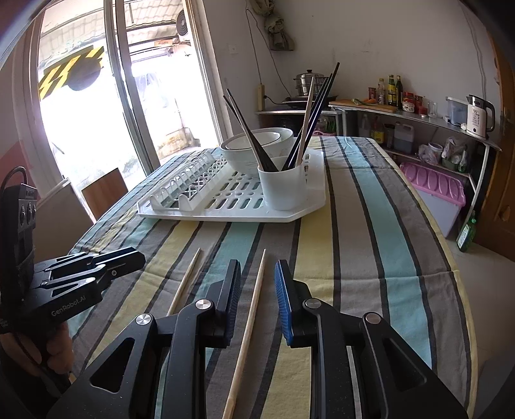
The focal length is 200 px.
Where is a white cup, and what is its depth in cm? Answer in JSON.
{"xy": [285, 190], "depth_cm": 26.8}
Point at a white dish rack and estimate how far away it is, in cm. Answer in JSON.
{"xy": [204, 190], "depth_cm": 38.0}
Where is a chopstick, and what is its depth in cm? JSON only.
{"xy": [240, 364], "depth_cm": 13.7}
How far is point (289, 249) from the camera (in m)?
0.24
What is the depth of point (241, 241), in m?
0.27
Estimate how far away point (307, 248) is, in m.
0.24
